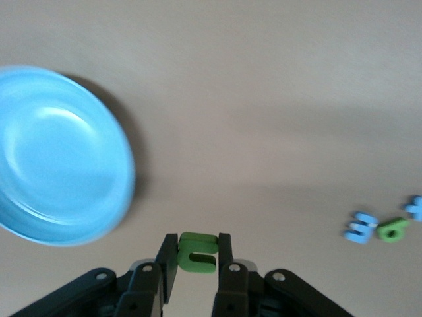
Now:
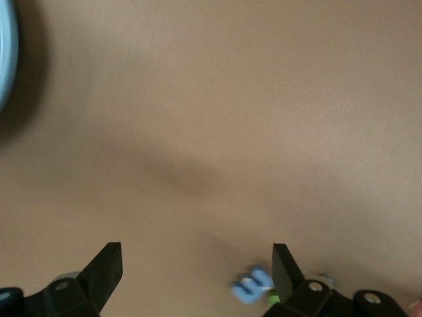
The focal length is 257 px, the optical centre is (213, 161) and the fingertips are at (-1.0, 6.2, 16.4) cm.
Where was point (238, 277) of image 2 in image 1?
[345, 224]
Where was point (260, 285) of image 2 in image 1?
[367, 224]
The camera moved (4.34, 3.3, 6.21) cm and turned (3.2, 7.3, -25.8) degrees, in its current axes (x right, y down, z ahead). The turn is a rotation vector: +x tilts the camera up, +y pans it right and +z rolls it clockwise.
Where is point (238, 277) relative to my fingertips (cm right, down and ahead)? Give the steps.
Match in image 1: (345, 224)
Lens distortion: small
With the camera's turn undone = (345, 224) rotated by (-3.2, -7.3, 25.8) degrees = (268, 279)
Shift in x = 268 − 238 = 30 px
Pixels from centre = 268 − 213 = 55 px
Depth = (focal length × move right − pixels from centre × move ahead) ÷ shift = (257 × 4.34 − 55 × 6.21) ÷ 30 = (1115.38 − 341.55) ÷ 30 = 773.83 ÷ 30 = 25.8 cm
Right of the camera = (x − centre x) × depth ÷ focal length = (238 − 213) × 25.8 ÷ 257 = 2.5 cm
Down from the camera = (y − centre y) × depth ÷ focal length = (277 − 161) × 25.8 ÷ 257 = 11.6 cm
Offset = (right, down, depth) − fingertips = (2.5, 11.6, 25.8) − (-1.0, 6.2, 16.4) = (3.5, 5.4, 9.4) cm
Would the fingertips close on that exact spot? no
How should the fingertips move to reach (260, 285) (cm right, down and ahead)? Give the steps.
Match in image 1: (367, 224)
Lens distortion: small
With the camera's turn undone = (367, 224) rotated by (-3.2, -7.3, 25.8) degrees = (286, 287)
Shift in x = 286 − 260 = 26 px
Pixels from centre = 286 − 213 = 73 px
Depth = (focal length × move right − pixels from centre × move ahead) ÷ shift = (257 × 4.34 − 73 × 6.21) ÷ 26 = (1115.38 − 453.33) ÷ 26 = 662.05 ÷ 26 = 25.5 cm
Right of the camera = (x − centre x) × depth ÷ focal length = (260 − 213) × 25.5 ÷ 257 = 4.7 cm
Down from the camera = (y − centre y) × depth ÷ focal length = (285 − 161) × 25.5 ÷ 257 = 12.3 cm
Offset = (right, down, depth) − fingertips = (4.7, 12.3, 25.5) − (-1.0, 6.2, 16.4) = (5.7, 6.1, 9.1) cm
Would the fingertips close on that exact spot? no
